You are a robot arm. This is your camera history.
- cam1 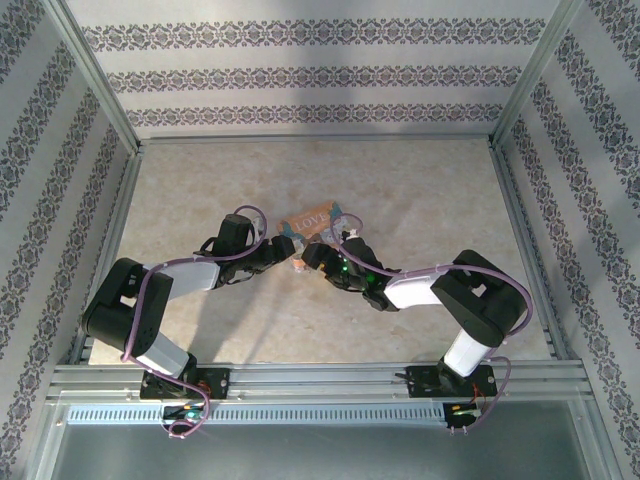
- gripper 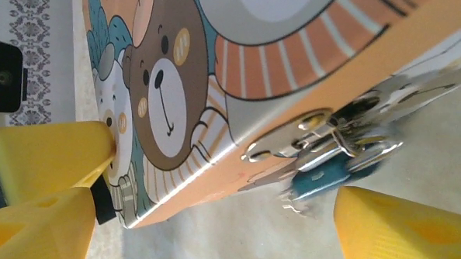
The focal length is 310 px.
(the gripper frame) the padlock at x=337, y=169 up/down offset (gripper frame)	up 0.01 meters
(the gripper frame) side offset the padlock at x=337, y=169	right 0.04 meters
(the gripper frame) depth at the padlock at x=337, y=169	0.09 meters
